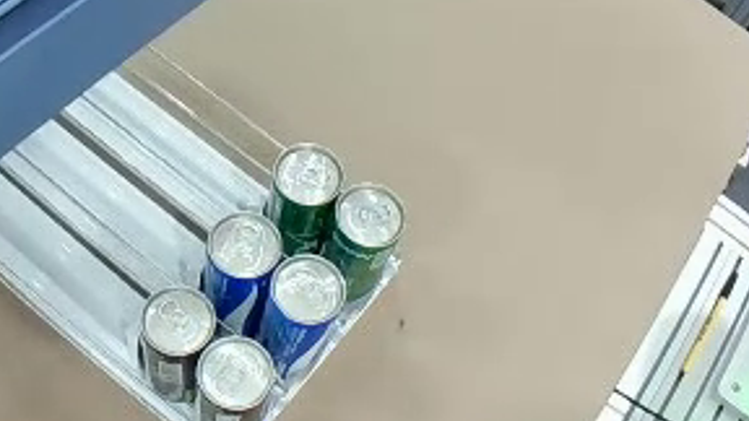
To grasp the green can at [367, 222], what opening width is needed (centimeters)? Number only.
4.7
